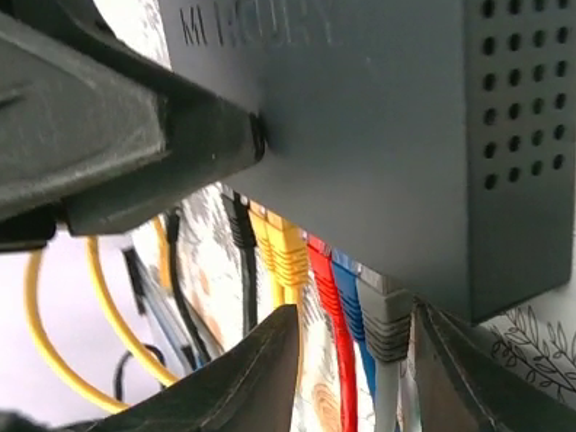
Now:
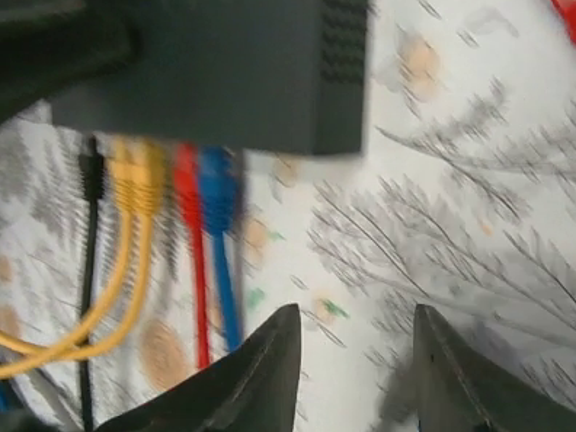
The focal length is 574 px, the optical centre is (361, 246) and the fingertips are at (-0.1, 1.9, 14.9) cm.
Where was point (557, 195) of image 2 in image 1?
out of view
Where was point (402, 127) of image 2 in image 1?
out of view
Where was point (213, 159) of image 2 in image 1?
[344, 257]
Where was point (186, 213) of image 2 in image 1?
[324, 297]
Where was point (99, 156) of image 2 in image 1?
[241, 204]
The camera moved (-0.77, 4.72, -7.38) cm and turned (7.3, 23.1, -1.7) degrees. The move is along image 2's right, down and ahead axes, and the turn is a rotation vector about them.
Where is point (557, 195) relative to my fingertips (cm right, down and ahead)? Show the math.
In image 1: out of view, so can't triangulate
Depth ≈ 14.9 cm
Right of the camera = (x - centre x) × depth / focal length = (557 - 361) × 14.9 / 574 = 5.1 cm
Down from the camera = (y - centre y) × depth / focal length = (195 - 246) × 14.9 / 574 = -1.3 cm
Offset = (right, down, depth) - fingertips = (5.1, -1.3, 14.9) - (-0.1, 1.9, 14.9) = (5.2, -3.2, 0.0) cm
Would closing now pinch that exact spot? no
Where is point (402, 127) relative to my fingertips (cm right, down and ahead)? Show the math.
In image 1: out of view, so can't triangulate
Depth ≈ 17.3 cm
Right of the camera = (x - centre x) × depth / focal length = (402 - 361) × 17.3 / 574 = 1.2 cm
Down from the camera = (y - centre y) × depth / focal length = (127 - 246) × 17.3 / 574 = -3.6 cm
Offset = (right, down, depth) - fingertips = (1.2, -3.6, 17.3) - (-0.1, 1.9, 14.9) = (1.3, -5.5, 2.4) cm
Would closing now pinch that exact spot? no
